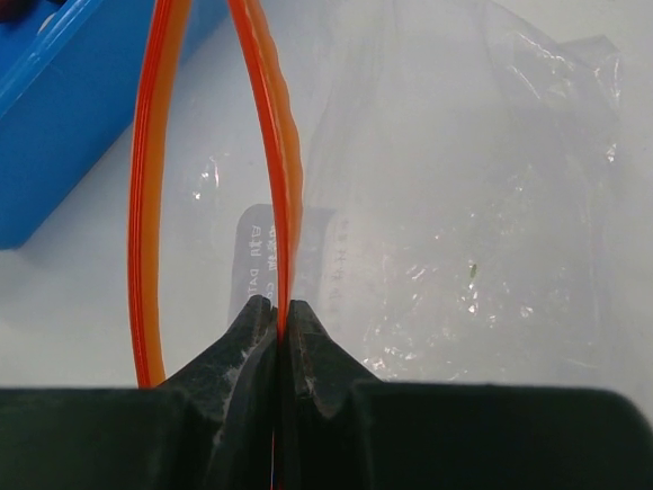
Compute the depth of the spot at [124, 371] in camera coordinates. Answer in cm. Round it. 36cm
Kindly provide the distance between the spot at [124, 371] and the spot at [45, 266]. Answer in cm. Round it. 12cm
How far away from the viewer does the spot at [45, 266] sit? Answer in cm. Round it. 40cm
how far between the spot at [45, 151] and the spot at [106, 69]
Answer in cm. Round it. 8cm
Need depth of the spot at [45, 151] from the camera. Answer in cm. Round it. 35cm
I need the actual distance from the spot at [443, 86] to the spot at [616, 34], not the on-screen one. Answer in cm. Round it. 11cm
